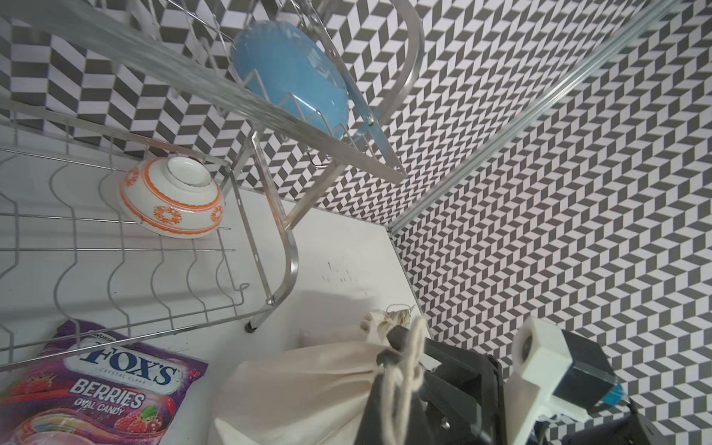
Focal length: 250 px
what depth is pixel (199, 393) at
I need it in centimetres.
32 cm.
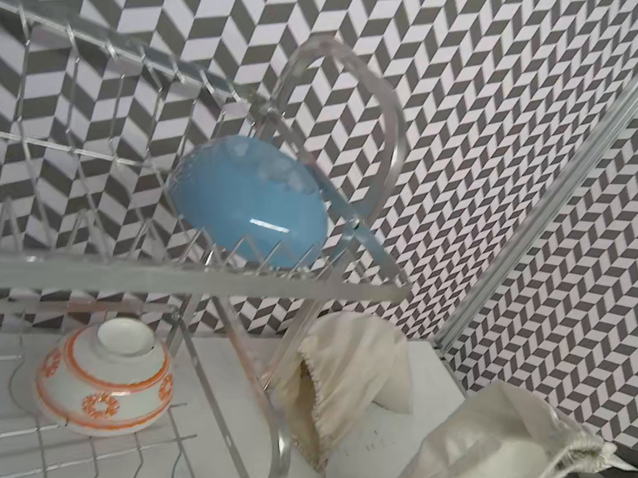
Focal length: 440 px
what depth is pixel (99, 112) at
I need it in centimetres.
45 cm.
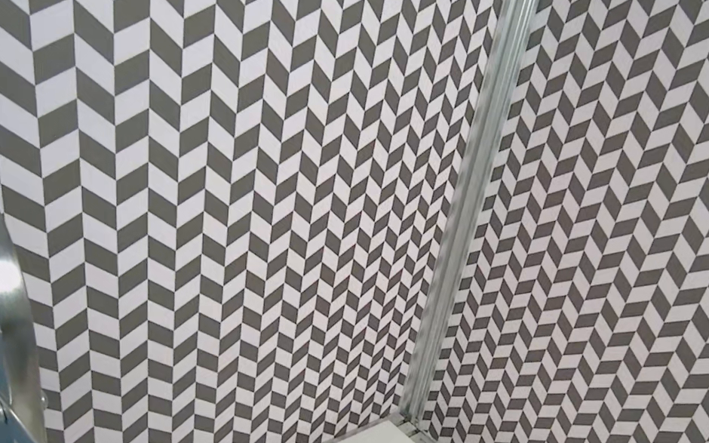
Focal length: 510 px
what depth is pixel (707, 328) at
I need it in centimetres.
53 cm.
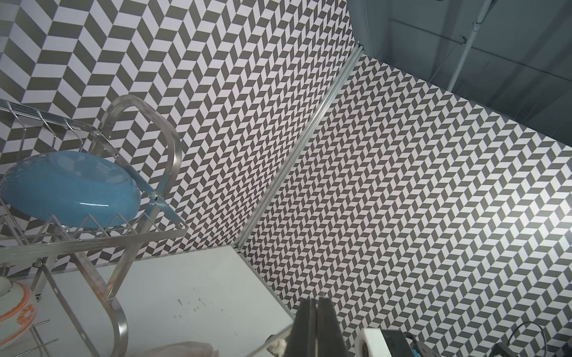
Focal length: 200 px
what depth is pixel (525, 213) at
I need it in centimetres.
58 cm.
